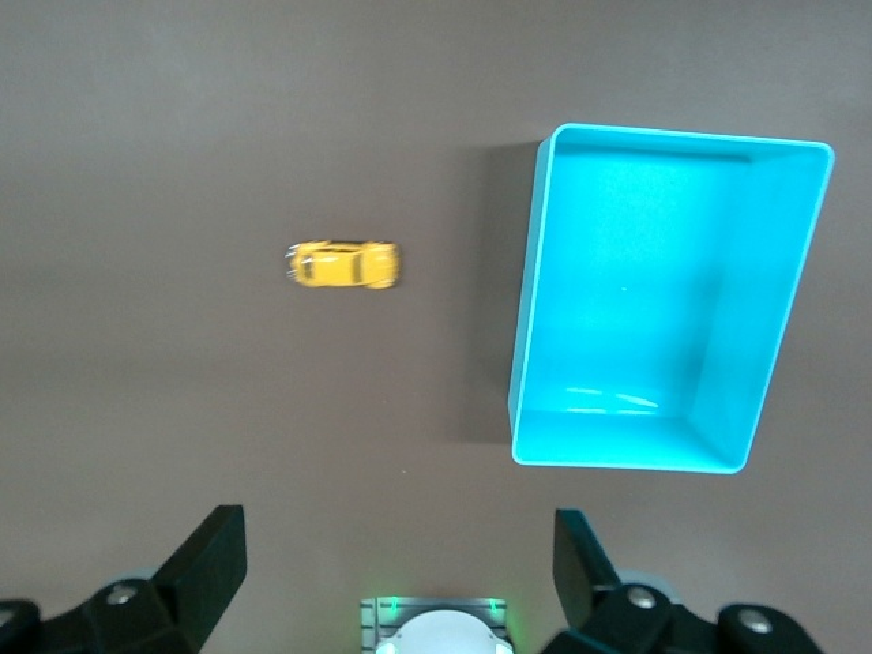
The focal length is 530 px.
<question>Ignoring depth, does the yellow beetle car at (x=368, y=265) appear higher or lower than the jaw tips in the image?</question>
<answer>In the image, the yellow beetle car at (x=368, y=265) appears higher than the jaw tips.</answer>
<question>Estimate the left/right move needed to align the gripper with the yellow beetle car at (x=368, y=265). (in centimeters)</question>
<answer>5.8 centimeters to the left.</answer>
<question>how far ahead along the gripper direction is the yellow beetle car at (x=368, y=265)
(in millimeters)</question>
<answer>About 389 millimeters along the axis.</answer>
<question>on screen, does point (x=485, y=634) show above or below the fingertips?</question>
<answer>In the photo, point (x=485, y=634) is below the fingertips.</answer>
